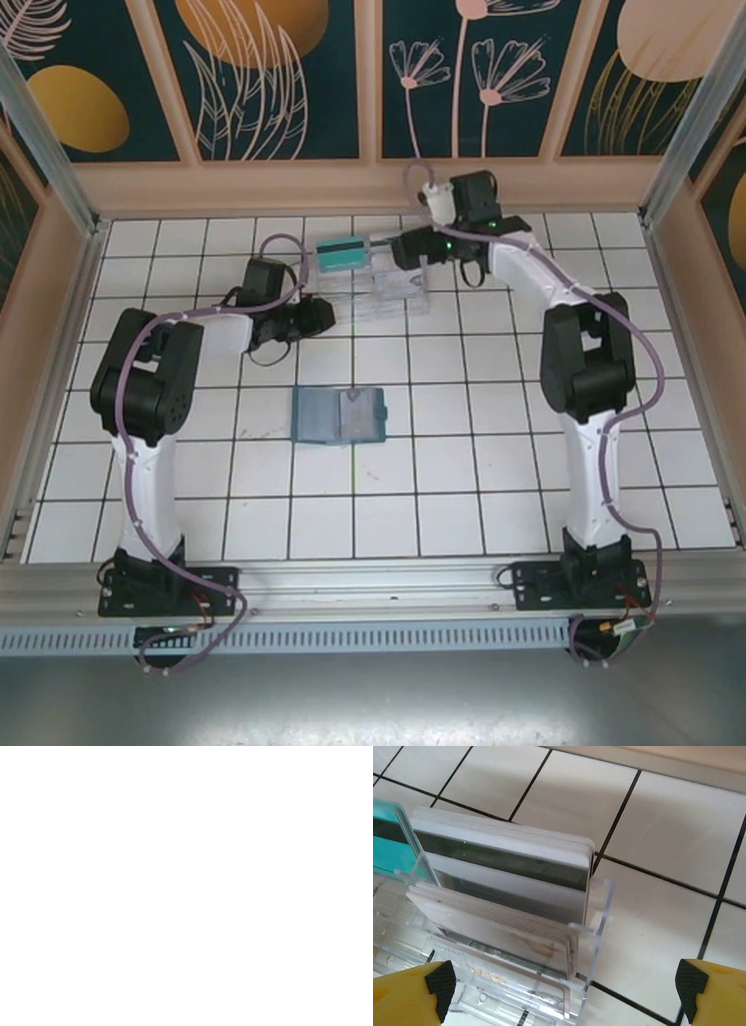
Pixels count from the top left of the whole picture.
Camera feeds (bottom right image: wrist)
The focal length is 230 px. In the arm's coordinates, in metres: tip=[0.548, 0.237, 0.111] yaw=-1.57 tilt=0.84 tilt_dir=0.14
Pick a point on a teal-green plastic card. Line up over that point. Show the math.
Teal-green plastic card: pixel (390, 833)
Spot straight below the gripper: (582, 975)
Error right in the image ≈ -0.090 m
Error up in the image ≈ 0.070 m
Image right, in the arm's axes = (cos(yaw), sin(yaw)) = (cos(-1.57), sin(-1.57)) = (0.001, -1.000)
Image up, in the arm's axes = (-sin(yaw), cos(yaw)) = (1.000, 0.001)
Move = error right * image right + error up * image up = -0.090 * (0.001, -1.000) + 0.070 * (1.000, 0.001) = (0.070, 0.090) m
New position = tip + move = (0.548, 0.237) + (0.070, 0.090) = (0.618, 0.327) m
Distance to move = sqrt(0.070^2 + 0.090^2) = 0.114 m
Lined up before the move (within 0.02 m)? 0.114 >= 0.02, so no
